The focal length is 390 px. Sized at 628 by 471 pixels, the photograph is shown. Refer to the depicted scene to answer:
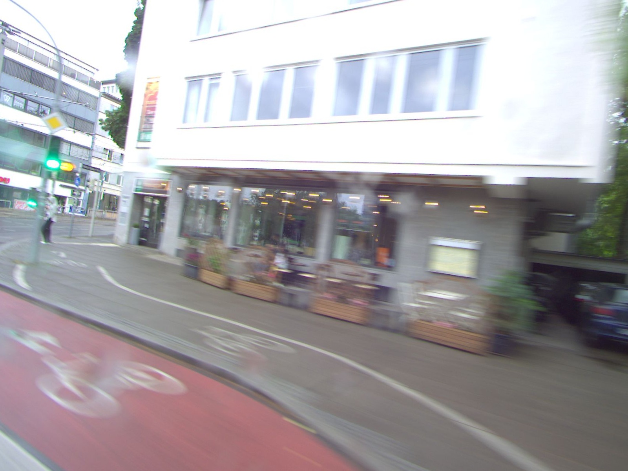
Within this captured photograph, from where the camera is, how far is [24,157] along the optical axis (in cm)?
4345

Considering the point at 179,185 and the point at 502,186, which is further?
the point at 179,185

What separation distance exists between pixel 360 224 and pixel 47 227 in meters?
11.4

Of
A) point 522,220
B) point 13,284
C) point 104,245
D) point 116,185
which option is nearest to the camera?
point 13,284

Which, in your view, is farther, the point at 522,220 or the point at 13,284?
the point at 522,220

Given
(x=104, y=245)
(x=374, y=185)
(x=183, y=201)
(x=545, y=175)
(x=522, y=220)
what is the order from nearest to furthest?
(x=545, y=175) → (x=522, y=220) → (x=374, y=185) → (x=183, y=201) → (x=104, y=245)

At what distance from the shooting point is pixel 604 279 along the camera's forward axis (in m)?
18.7

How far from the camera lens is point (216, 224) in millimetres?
21723

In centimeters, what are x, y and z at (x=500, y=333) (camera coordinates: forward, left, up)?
(672, -333, -169)

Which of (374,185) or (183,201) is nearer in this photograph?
(374,185)

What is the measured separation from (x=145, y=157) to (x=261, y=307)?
1133 centimetres

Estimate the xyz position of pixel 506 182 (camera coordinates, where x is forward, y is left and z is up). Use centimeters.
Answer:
(835, -423, 112)

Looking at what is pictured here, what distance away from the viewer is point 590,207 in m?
9.43

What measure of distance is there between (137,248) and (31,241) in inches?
141

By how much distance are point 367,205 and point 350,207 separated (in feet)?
1.89

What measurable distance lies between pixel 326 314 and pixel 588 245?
20.6 m

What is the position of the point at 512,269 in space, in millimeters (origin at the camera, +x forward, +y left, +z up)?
(9237, -4867, -797)

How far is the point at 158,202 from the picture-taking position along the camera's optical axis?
1832cm

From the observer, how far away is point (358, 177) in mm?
10721

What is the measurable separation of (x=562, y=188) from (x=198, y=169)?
10976 millimetres

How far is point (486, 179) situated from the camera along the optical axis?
873 cm

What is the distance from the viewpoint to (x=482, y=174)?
8.62m

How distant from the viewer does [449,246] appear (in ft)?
32.7
